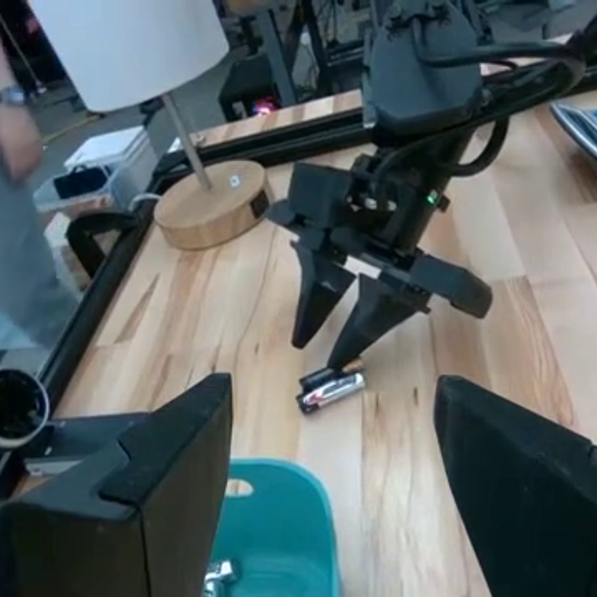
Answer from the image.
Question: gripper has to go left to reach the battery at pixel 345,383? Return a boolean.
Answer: false

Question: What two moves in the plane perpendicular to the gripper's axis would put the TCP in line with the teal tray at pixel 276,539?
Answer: 1.7 cm left, 16.7 cm down

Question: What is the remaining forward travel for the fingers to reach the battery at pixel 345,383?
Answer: about 24.1 cm

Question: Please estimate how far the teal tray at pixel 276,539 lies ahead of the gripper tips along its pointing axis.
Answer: about 13.7 cm

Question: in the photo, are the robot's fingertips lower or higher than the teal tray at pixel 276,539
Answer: higher

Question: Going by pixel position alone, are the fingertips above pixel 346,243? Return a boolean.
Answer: false

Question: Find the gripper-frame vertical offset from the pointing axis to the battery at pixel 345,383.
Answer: 12.7 cm down

